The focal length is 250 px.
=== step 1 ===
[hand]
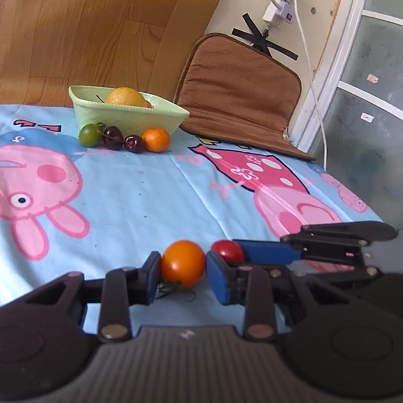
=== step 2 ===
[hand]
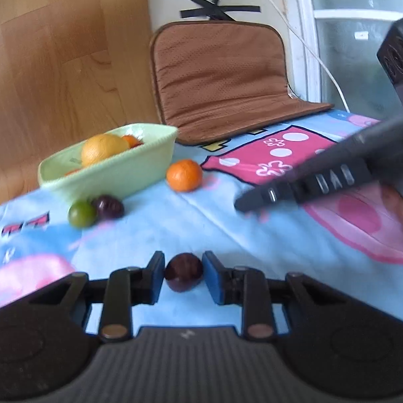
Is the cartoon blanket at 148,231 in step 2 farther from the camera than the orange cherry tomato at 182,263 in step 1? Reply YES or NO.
YES
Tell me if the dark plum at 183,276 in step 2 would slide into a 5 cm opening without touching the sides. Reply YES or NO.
YES
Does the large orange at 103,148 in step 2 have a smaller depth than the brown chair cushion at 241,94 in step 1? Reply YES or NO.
YES
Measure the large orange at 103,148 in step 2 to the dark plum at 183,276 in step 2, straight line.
21.0 cm
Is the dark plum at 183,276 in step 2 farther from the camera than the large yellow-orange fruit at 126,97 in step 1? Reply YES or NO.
NO
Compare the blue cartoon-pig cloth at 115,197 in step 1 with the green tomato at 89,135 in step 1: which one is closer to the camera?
The blue cartoon-pig cloth
